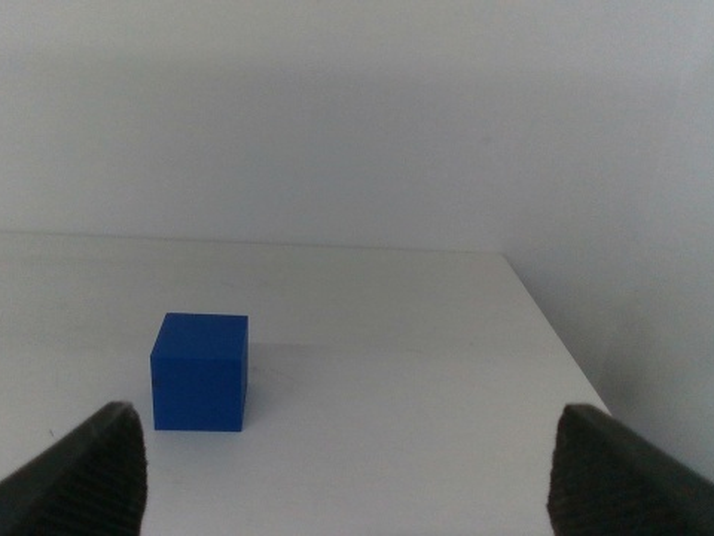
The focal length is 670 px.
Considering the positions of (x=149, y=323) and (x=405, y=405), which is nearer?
(x=405, y=405)

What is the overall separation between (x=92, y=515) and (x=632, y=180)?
25.79 inches

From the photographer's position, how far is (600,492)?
0.335 ft

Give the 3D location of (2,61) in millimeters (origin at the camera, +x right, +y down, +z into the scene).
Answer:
(-310, -181, 571)

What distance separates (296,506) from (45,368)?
0.206 m

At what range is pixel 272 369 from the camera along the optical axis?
1.497ft

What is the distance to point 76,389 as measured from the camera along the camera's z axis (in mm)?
414

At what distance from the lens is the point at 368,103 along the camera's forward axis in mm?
614

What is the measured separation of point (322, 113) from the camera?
0.614m

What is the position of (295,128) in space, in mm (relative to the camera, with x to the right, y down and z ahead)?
(-57, -128, 617)

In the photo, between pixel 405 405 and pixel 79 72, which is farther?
pixel 79 72

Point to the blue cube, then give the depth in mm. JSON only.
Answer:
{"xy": [201, 372], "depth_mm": 368}

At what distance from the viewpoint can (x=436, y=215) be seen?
2.176ft

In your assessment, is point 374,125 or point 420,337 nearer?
point 420,337

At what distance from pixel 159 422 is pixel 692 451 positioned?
446 mm

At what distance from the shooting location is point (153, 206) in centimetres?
63.6

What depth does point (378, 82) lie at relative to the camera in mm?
607

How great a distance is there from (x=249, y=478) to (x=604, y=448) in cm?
28.4
